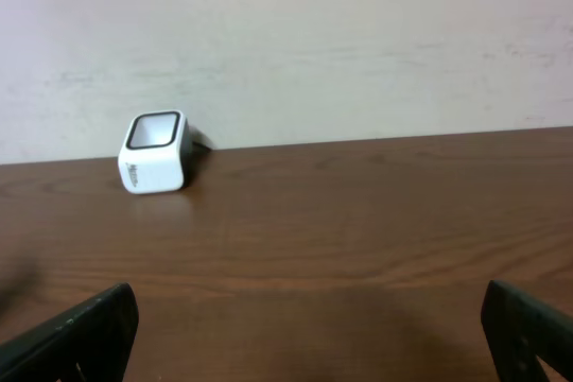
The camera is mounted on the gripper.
**What is the lateral distance, with direction, from the gripper tips to the boxy white scanner located at x=155, y=153? I need it in cm.**
left by 21.2

**Along the direction of approach, how far does the boxy white scanner located at x=155, y=153 lie ahead of the tips? I need it in cm.**
38.6

